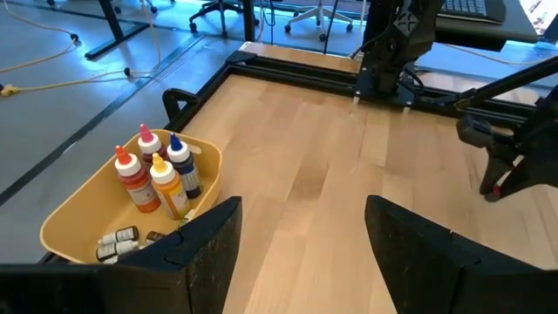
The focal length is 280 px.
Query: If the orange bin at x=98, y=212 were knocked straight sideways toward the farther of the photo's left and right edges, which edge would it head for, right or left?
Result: right
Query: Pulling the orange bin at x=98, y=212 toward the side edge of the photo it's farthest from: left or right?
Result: right
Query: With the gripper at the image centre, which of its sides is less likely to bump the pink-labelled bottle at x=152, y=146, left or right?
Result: right
